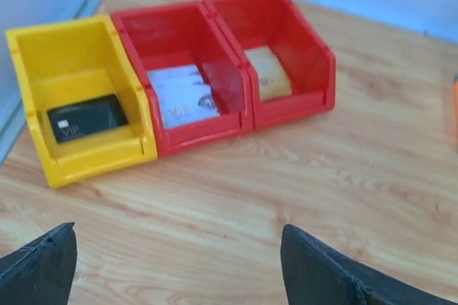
**open gripper how much for the yellow bin near <69, 55>? (in cm) Roughly is fine. Don't use digits.**
Twelve centimetres

